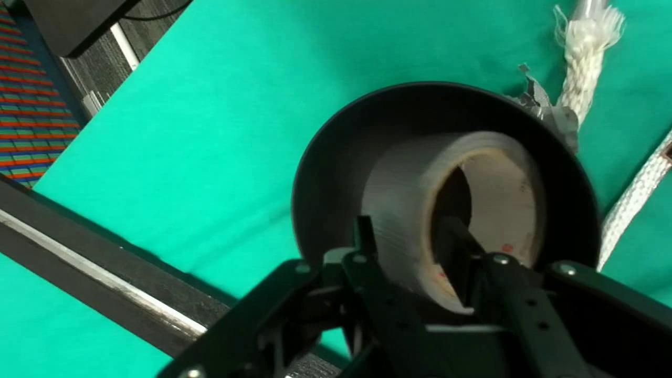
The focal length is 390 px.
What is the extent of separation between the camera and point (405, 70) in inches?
11.38

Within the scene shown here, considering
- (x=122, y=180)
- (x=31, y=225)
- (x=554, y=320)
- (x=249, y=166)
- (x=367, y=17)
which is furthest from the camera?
(x=31, y=225)

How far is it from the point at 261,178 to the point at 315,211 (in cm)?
7.8

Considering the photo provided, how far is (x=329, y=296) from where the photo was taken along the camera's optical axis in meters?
0.12

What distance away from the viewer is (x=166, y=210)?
14.03 inches

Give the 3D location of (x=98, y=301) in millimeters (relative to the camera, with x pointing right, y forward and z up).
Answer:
(-233, 375, -107)

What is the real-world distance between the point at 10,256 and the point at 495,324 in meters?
0.50

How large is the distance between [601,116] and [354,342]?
255 mm

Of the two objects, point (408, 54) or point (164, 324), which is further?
point (164, 324)

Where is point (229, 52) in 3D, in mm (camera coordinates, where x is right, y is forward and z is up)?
(-90, 323, 116)

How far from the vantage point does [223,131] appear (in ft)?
1.09

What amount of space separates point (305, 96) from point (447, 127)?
12.0cm

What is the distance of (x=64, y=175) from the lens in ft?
1.26

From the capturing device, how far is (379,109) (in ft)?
0.77

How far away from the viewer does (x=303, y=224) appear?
0.27 m

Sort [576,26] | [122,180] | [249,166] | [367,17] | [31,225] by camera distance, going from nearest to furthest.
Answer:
[576,26]
[367,17]
[249,166]
[122,180]
[31,225]

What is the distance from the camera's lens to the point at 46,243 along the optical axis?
15.54 inches

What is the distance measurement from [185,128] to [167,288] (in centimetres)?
14.5

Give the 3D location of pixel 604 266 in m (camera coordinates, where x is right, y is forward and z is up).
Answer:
(0.187, 0.270, -0.053)

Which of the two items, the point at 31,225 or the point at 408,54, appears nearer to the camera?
the point at 408,54

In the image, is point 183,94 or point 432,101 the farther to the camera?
point 183,94

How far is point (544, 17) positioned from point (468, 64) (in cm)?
5.6

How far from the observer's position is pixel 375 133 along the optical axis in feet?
0.85
